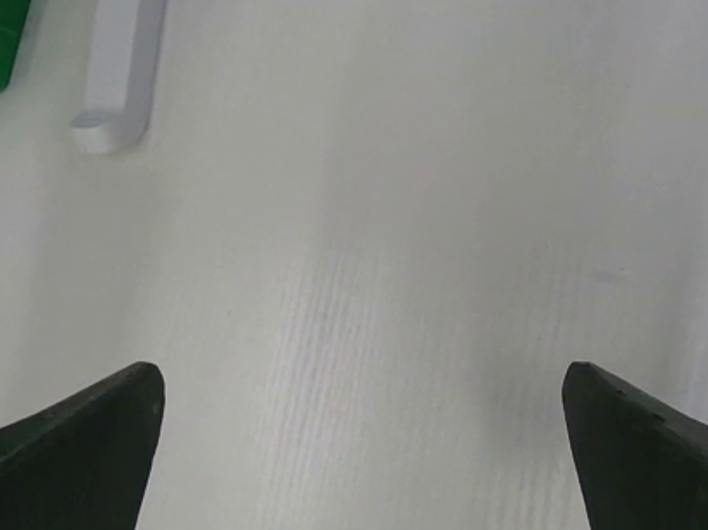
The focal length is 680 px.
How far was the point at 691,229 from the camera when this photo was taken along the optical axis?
241 millimetres

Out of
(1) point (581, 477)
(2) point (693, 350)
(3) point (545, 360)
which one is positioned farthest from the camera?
(3) point (545, 360)

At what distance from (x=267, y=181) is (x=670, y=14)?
18.8cm

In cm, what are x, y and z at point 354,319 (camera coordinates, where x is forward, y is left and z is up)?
(29.9, 0.0, -2.4)

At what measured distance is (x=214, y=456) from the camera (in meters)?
0.324

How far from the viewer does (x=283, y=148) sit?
32.8 centimetres

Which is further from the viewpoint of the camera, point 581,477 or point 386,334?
point 386,334

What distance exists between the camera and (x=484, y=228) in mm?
277

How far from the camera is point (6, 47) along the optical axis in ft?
1.384

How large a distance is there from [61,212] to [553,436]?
29.9 centimetres

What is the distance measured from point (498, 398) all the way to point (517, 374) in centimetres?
1.2

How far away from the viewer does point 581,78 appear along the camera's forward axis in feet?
0.874

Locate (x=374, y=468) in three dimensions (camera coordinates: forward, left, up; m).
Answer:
(0.286, -0.009, -0.087)

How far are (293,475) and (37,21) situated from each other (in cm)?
32.3

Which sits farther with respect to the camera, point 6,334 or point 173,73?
point 6,334

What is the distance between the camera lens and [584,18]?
269 mm

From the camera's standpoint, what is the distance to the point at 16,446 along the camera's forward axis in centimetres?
9.5

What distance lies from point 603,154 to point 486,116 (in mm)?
51

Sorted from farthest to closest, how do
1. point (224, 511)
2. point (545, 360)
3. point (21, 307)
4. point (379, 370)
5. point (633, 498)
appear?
1. point (21, 307)
2. point (224, 511)
3. point (379, 370)
4. point (545, 360)
5. point (633, 498)

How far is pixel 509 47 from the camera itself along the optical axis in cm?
28.2

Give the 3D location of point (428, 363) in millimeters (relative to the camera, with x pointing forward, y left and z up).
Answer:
(281, -31, -41)

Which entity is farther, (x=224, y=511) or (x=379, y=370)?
(x=224, y=511)

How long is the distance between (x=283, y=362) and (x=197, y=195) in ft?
0.329
